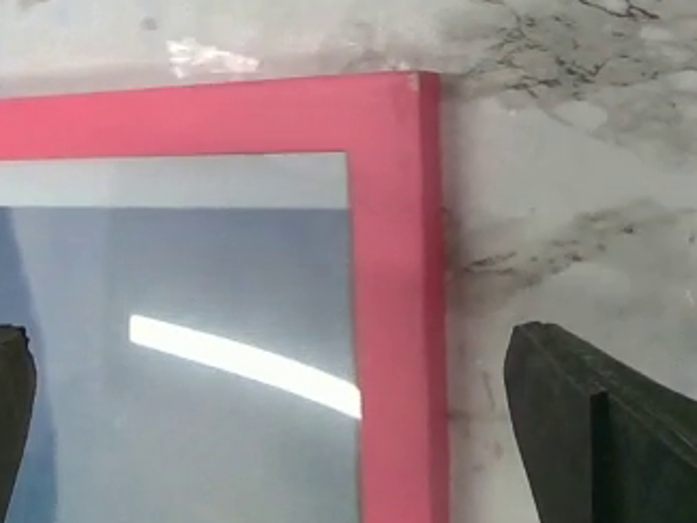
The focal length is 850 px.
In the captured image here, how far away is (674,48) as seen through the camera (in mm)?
213

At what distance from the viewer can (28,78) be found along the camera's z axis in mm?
291

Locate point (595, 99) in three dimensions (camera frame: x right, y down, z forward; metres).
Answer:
(0.064, -0.042, 0.222)

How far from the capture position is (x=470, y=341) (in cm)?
24.6

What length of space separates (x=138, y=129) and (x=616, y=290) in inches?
5.79

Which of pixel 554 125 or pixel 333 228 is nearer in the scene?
pixel 554 125

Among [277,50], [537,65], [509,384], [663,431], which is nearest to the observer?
[663,431]

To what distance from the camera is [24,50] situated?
0.949ft

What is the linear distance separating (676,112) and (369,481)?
131 millimetres

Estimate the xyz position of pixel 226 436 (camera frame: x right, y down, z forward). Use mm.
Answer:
(-41, 58, 282)

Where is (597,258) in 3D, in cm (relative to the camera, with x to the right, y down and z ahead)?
(6.6, -0.1, 22.9)

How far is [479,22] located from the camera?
229 mm

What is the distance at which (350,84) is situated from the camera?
0.228 metres

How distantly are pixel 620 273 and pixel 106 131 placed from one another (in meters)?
0.159

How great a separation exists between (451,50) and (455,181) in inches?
1.43

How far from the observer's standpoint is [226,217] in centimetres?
26.7

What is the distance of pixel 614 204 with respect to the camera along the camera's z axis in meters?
0.225

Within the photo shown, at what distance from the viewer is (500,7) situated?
227 millimetres

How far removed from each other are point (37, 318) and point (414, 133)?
165 mm

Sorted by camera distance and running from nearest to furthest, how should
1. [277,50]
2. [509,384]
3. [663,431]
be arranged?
[663,431]
[509,384]
[277,50]

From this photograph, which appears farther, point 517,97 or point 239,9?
point 239,9

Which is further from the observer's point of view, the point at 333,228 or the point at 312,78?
the point at 333,228

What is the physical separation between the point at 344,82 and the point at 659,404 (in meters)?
0.146
